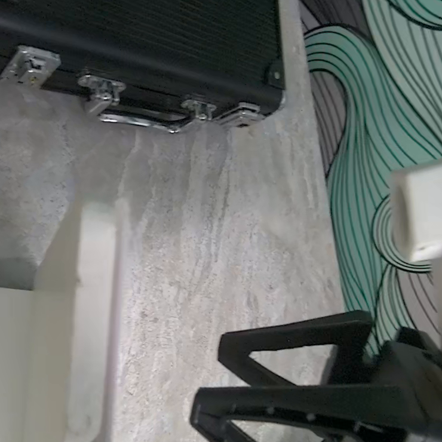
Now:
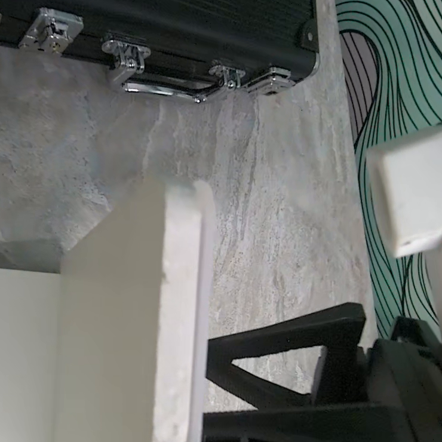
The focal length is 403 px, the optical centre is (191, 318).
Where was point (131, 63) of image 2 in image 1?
[106, 96]
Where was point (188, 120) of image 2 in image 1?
[163, 149]
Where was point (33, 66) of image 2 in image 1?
[13, 96]
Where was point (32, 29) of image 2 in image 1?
[12, 64]
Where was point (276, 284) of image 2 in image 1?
[249, 305]
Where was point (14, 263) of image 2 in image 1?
out of view
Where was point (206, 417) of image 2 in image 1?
moved
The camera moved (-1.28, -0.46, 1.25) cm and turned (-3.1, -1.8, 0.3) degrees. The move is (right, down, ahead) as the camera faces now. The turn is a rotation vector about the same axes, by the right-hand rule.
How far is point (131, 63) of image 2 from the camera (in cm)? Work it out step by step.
Same point in image 1: (106, 96)
Lens distortion: small, but non-square pixels can throw off triangulation
Depth ≈ 27.2 cm
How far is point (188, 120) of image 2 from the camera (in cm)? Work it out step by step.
Same point in image 1: (163, 149)
Lens distortion: small, but non-square pixels can throw off triangulation
Depth ≈ 35.3 cm
